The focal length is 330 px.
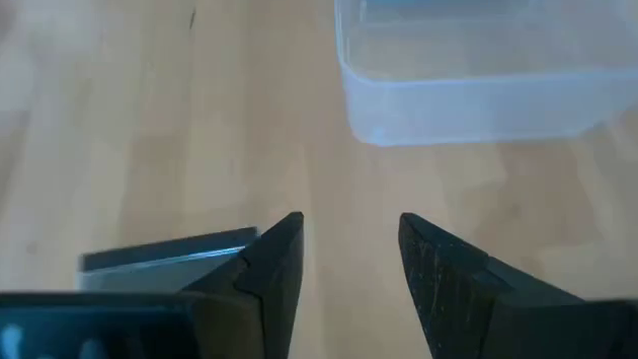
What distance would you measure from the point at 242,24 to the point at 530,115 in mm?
251

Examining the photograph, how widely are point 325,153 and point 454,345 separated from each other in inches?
7.31

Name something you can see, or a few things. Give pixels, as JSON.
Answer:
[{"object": "empty clear tub", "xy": [480, 78]}]

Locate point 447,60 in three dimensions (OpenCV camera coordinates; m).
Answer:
(0.108, -0.100, 0.276)

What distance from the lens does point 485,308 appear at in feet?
0.207

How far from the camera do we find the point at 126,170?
0.254 meters

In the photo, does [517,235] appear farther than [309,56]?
No

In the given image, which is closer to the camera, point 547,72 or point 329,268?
point 329,268

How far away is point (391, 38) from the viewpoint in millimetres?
289

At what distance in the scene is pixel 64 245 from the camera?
0.766ft

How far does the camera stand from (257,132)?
10.24 inches

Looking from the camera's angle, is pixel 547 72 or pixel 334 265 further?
pixel 547 72

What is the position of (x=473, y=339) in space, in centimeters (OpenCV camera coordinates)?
(3.2, 3.3, 6.7)

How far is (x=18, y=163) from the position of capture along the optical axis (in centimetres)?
26.2

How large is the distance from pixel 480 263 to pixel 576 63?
28.3 centimetres

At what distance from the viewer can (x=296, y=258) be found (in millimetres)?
92

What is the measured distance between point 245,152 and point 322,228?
8.5 cm

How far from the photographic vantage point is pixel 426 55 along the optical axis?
280 mm
